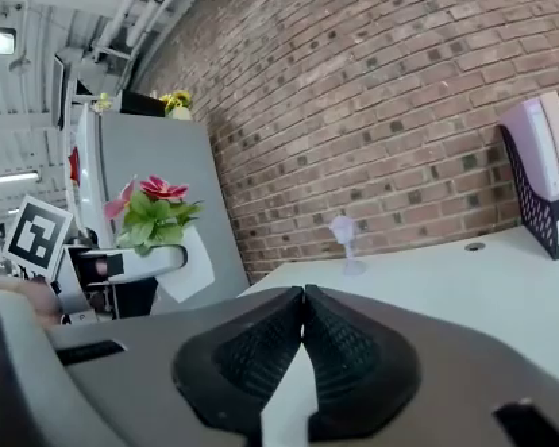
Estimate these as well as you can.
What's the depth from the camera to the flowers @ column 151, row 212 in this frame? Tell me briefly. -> Estimated at 0.21 metres.
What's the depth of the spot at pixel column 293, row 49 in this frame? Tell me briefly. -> Estimated at 0.64 metres.
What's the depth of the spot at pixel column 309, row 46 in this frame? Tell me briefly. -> Estimated at 0.60 metres.
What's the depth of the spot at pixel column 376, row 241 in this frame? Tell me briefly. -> Estimated at 0.67 metres.
